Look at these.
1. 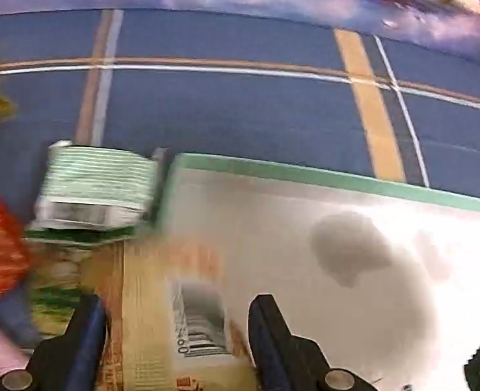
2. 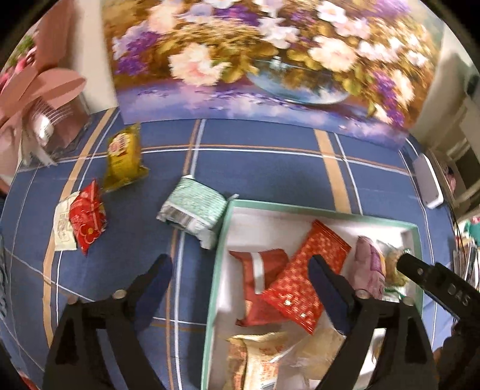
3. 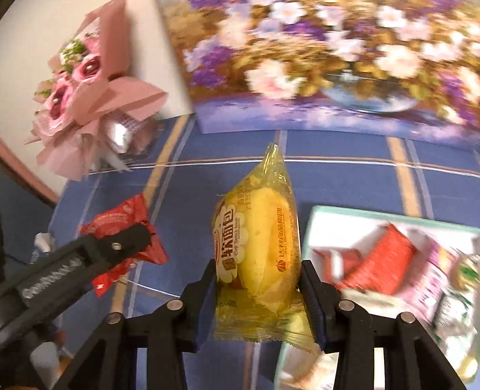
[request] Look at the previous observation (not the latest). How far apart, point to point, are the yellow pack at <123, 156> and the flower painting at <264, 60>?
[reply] 9.2 in
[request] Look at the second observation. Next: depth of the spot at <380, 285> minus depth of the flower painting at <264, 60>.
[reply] -2.5 in
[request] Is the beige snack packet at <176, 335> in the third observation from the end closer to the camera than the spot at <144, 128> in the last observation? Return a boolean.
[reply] true
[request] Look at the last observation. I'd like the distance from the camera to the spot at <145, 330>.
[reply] 2.5 in
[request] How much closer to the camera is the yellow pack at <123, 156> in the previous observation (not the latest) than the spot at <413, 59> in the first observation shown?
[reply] 6.1 in
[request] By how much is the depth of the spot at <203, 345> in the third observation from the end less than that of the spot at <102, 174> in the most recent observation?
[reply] 14.1 in
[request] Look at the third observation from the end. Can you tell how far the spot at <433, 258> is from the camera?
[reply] 10.2 in
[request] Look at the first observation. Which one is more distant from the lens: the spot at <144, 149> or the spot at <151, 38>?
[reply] the spot at <151, 38>
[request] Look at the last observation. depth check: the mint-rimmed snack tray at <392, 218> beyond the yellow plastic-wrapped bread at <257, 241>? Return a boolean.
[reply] true
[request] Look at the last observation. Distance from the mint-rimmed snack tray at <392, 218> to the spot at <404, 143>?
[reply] 7.0 in
